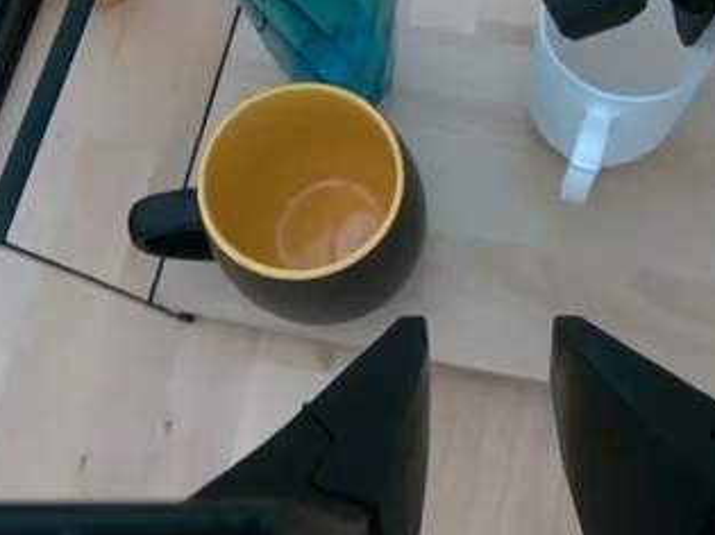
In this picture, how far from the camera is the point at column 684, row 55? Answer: 0.328 m.
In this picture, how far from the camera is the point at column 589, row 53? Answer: 0.346 m.
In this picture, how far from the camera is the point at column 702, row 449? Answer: 0.064 m.
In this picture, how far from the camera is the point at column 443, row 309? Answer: 0.400 m.
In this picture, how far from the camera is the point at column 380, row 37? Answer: 0.354 m.
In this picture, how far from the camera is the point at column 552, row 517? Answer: 0.412 m.
